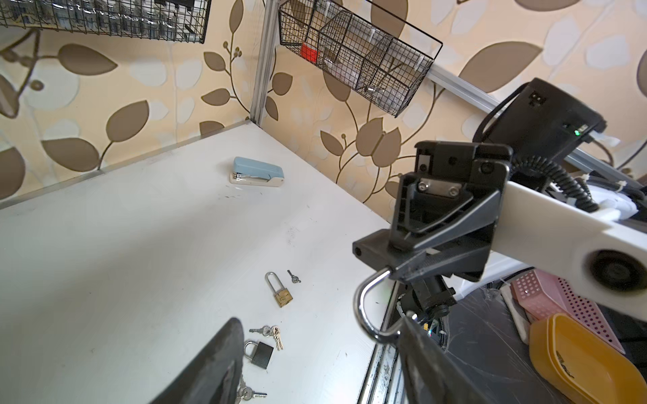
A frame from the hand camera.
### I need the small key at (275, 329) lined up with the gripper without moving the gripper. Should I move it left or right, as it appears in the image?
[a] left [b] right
b

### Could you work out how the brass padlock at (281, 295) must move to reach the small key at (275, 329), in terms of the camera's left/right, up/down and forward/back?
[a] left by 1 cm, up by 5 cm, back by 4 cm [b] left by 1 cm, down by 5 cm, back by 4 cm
b

